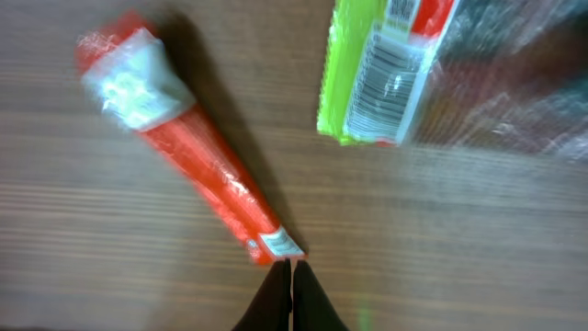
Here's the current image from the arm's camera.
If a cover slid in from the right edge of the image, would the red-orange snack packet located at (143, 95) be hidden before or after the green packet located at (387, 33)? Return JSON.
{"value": "after"}
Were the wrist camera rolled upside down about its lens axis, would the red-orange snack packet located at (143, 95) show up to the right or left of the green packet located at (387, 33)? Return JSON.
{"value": "right"}
